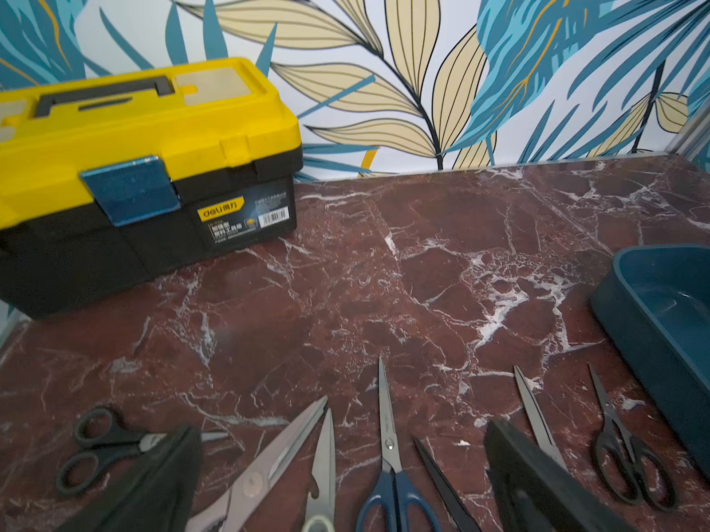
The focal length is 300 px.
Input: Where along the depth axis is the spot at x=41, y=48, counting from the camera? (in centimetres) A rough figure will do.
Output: 35 centimetres.
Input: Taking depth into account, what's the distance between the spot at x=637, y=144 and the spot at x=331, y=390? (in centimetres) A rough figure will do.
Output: Close to 79 centimetres.
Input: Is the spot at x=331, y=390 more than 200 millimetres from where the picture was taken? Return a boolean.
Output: True
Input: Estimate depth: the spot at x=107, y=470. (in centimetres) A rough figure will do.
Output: Approximately 25 centimetres.
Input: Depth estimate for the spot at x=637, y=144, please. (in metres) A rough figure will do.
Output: Depth: 0.65 metres.
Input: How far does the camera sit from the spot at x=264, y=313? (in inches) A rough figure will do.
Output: Around 14 inches.
